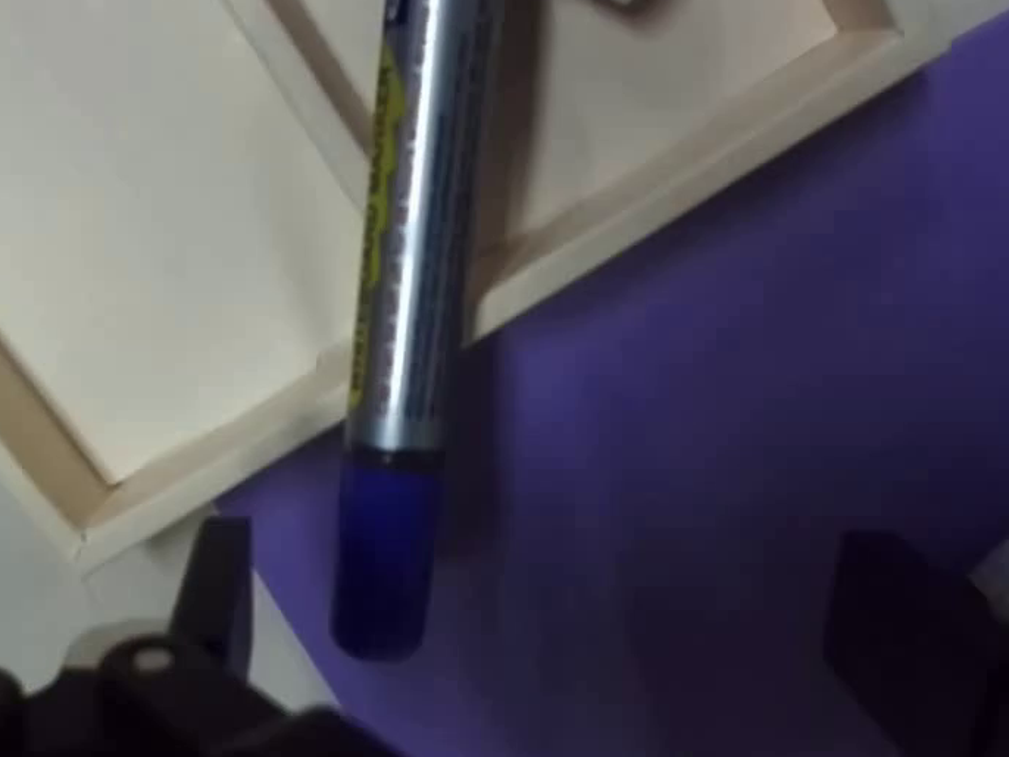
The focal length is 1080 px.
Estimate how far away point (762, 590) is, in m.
0.233
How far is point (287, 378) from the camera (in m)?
0.220
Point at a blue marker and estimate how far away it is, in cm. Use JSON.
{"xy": [421, 227], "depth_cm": 17.9}
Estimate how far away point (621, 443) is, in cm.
22.5
